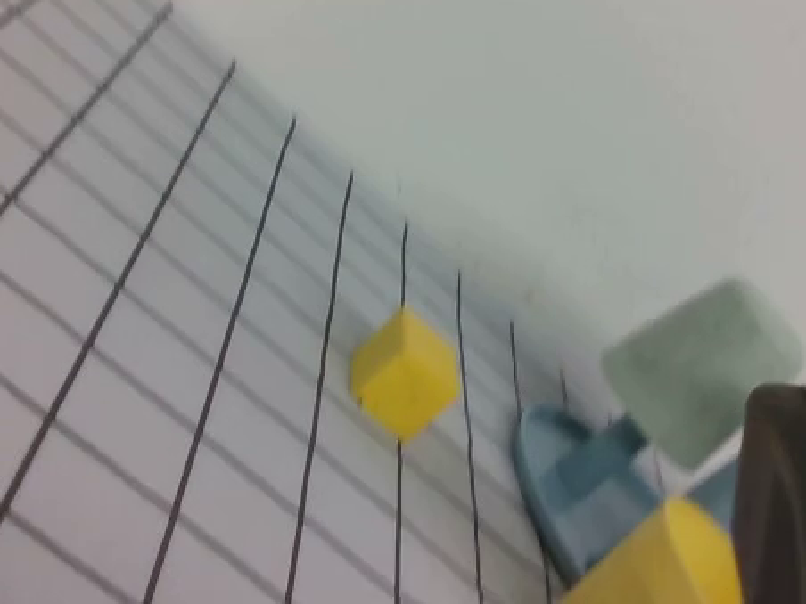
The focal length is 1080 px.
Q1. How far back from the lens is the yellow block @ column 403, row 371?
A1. about 46.4 cm

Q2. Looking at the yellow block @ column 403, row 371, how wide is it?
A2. about 4.8 cm

